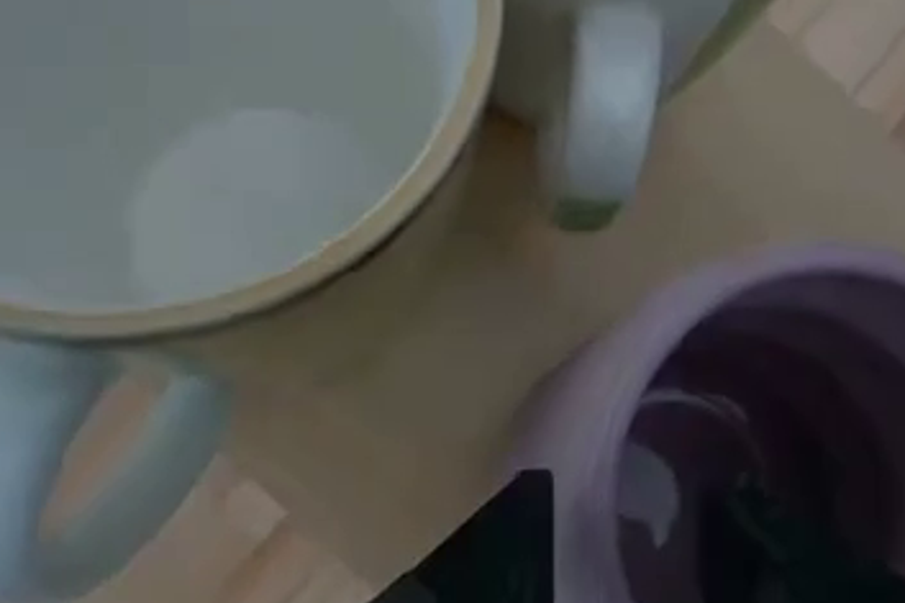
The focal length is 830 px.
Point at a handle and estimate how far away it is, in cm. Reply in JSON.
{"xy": [596, 132], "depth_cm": 14.3}
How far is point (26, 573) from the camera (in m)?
0.111
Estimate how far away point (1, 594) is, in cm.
11.0
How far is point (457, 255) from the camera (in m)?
0.221
